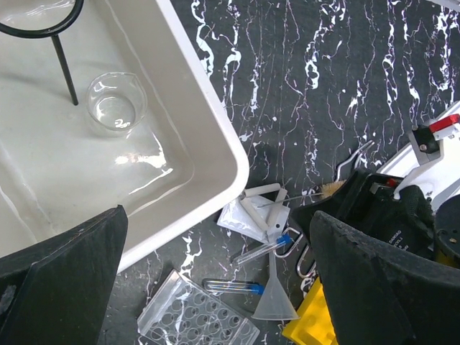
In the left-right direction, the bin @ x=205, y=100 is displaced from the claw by 1.0 cm left.
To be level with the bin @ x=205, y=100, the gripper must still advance 12.9 cm.
